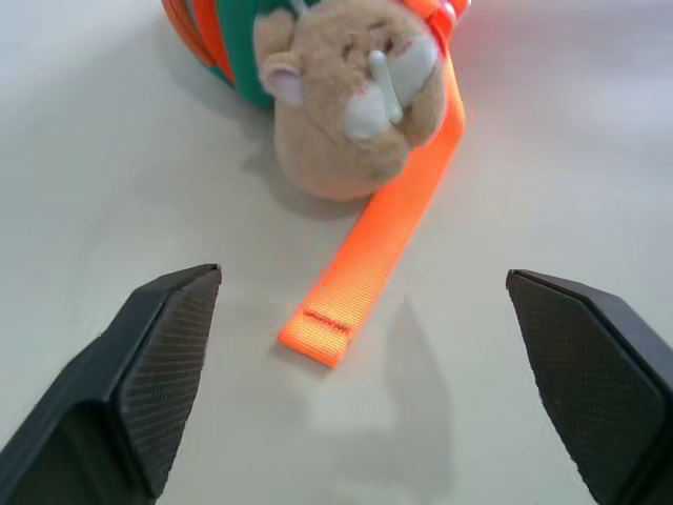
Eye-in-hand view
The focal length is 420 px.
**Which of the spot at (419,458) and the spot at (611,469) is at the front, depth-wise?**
The spot at (611,469).

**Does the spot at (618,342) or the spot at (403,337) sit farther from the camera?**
The spot at (403,337).

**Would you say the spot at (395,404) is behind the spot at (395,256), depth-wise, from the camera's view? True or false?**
False.

